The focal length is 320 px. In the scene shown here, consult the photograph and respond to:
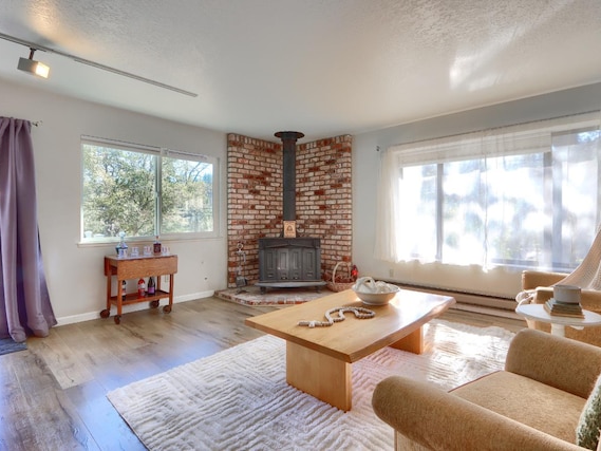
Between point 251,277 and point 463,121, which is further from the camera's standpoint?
point 251,277

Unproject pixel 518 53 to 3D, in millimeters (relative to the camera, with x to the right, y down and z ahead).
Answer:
(1645, -1300, 2340)

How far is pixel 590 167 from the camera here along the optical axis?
2.86m

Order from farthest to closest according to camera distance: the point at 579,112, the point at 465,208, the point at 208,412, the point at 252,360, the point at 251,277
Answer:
the point at 251,277, the point at 465,208, the point at 579,112, the point at 252,360, the point at 208,412

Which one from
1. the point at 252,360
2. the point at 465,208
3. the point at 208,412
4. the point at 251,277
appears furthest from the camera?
the point at 251,277

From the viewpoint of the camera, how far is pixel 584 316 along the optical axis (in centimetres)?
133

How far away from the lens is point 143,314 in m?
3.67

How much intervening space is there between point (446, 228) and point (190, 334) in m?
3.06

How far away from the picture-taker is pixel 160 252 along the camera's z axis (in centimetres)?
377

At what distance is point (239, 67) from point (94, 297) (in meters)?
2.83

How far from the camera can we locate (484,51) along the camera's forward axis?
232cm

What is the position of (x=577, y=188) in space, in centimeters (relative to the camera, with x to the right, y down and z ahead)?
(264, -35, 293)

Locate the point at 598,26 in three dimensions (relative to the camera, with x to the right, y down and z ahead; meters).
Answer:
(1.94, -1.29, 2.00)

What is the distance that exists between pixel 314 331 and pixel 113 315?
111 inches

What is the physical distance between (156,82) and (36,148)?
1371 mm

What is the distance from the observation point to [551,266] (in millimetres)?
3086

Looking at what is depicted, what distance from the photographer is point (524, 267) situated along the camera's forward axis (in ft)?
10.6

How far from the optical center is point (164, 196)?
4.10 meters

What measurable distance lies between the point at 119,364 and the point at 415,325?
6.92 ft

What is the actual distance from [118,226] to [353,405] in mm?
3218

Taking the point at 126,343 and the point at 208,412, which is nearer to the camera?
the point at 208,412

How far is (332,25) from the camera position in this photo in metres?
2.03
